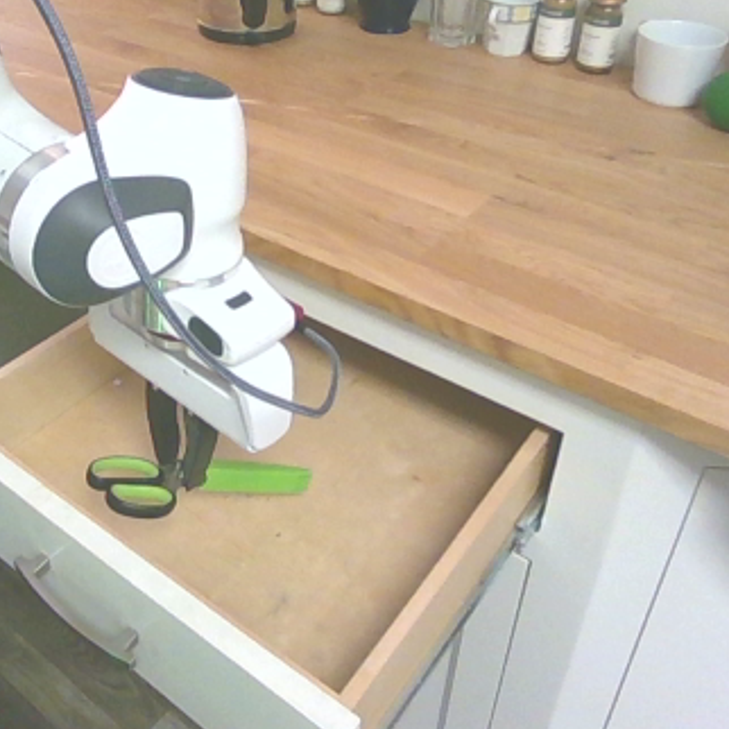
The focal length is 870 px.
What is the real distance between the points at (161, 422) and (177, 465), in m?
0.053
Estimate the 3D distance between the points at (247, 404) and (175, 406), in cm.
12.8
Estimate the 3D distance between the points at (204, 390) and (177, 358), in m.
0.034
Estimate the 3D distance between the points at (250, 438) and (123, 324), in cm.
14.7
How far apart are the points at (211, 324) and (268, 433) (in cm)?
9.3
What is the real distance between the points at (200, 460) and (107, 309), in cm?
14.4
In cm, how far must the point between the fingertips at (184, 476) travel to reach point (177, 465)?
1.1
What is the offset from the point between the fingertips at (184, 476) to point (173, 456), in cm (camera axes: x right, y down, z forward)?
-0.9, -1.9, -0.6
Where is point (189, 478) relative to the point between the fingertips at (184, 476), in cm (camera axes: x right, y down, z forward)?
0.5, -0.5, -2.7
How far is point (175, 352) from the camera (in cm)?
65.4
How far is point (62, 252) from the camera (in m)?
0.502
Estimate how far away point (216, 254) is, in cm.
59.5
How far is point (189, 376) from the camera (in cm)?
64.7
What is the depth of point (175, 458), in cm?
73.4
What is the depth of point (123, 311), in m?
0.689
